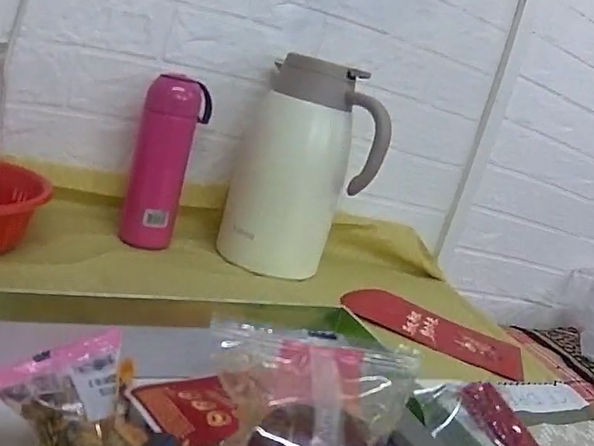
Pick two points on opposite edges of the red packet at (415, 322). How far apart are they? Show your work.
Actual span ≈ 23.1 cm
Edges: (346, 293), (523, 368)
Span in pixels = √((523 − 346)² + (368 − 293)²) = 192 px
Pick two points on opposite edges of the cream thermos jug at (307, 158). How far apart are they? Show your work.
Actual span ≈ 26.2 cm
Edges: (254, 271), (351, 68)
Span in pixels = √((351 − 254)² + (271 − 68)²) = 225 px
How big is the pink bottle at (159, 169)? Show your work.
Actual span ≈ 20.1 cm
Edges: (137, 247), (186, 77)
Span in pixels = √((186 − 137)² + (247 − 77)²) = 177 px
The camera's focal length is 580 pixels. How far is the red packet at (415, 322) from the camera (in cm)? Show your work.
Depth = focal length × actual span / span in pixels = 580 × 23.1 / 192 = 69.8 cm
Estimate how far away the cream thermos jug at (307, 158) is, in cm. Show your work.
Depth = focal length × actual span / span in pixels = 580 × 26.2 / 225 = 67.5 cm
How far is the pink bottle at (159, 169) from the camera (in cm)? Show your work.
Depth = focal length × actual span / span in pixels = 580 × 20.1 / 177 = 65.9 cm
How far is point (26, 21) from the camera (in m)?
0.554
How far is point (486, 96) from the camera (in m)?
0.815
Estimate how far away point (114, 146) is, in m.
0.666
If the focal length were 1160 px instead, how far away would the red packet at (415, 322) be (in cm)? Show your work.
Depth = focal length × actual span / span in pixels = 1160 × 23.1 / 192 = 139.6 cm
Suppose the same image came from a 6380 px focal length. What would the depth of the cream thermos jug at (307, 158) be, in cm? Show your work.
Depth = focal length × actual span / span in pixels = 6380 × 26.2 / 225 = 742.9 cm
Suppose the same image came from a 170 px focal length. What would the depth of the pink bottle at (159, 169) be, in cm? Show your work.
Depth = focal length × actual span / span in pixels = 170 × 20.1 / 177 = 19.3 cm
